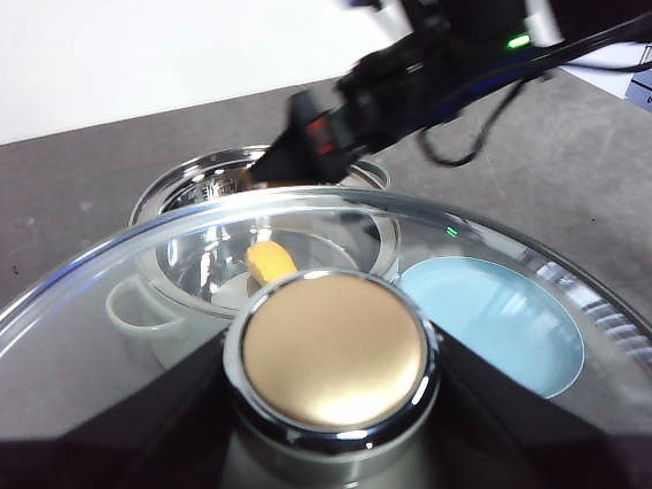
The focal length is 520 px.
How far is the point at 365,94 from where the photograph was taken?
0.38 m

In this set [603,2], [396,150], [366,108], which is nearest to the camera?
[603,2]

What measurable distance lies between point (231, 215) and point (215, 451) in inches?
4.03

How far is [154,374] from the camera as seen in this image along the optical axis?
18.4cm

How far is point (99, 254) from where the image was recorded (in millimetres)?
178

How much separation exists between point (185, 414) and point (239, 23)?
86.1 cm

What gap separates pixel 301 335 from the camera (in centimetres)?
9.9

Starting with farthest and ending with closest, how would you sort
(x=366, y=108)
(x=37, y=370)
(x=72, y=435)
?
(x=366, y=108) > (x=37, y=370) > (x=72, y=435)

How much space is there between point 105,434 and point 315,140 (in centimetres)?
33.4

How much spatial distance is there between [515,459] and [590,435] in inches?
0.46

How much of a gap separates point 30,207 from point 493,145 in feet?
2.23

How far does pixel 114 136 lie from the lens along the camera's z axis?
814 mm

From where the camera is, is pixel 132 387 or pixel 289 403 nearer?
pixel 289 403

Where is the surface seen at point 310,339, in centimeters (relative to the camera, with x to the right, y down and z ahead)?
(-0.3, 1.8, 9.8)

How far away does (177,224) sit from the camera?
7.40 inches

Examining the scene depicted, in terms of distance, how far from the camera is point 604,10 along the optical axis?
0.31m

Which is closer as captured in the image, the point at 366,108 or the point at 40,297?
the point at 40,297

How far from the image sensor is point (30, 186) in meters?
0.71

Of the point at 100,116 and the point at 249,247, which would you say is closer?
the point at 249,247

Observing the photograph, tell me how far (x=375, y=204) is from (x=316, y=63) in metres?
0.83

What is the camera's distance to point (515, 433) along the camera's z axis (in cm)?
8.1

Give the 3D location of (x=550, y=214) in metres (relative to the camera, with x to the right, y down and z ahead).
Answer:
(0.305, -0.042, 0.708)

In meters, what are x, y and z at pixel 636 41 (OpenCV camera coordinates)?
(0.185, -0.121, 0.308)
